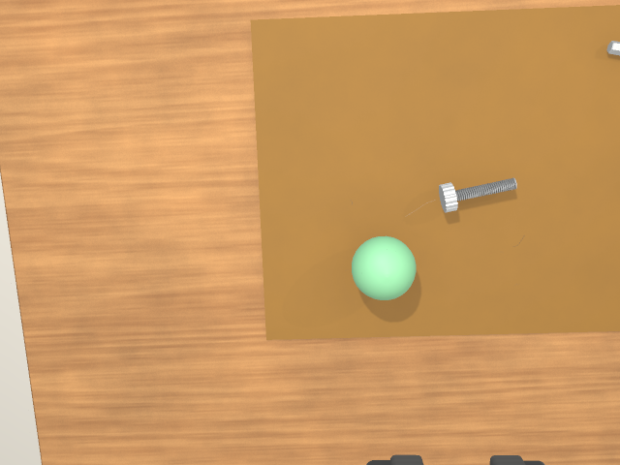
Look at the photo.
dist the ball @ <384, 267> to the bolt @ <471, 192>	81mm
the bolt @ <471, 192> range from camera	370mm
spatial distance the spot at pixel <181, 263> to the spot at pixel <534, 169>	254mm
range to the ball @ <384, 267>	349mm
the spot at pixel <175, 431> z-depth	418mm
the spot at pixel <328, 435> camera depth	416mm
